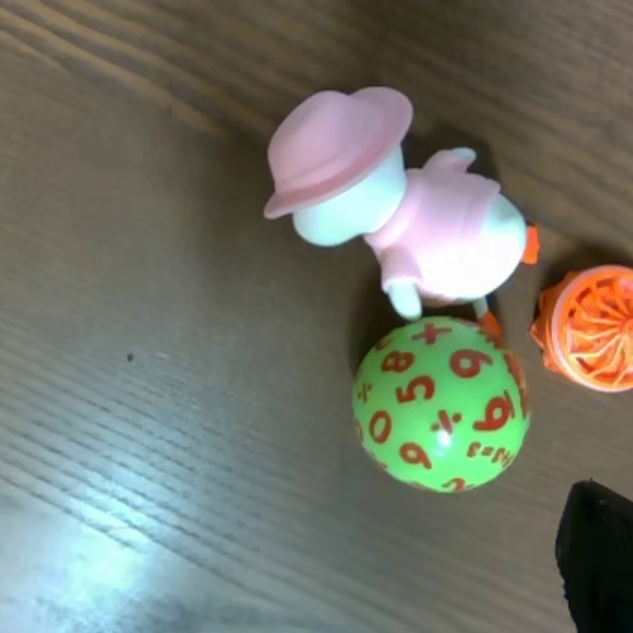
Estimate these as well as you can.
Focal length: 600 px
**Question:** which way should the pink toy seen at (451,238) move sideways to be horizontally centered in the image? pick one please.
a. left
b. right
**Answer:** a

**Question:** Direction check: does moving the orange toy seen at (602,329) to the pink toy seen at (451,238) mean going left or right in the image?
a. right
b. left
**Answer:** b

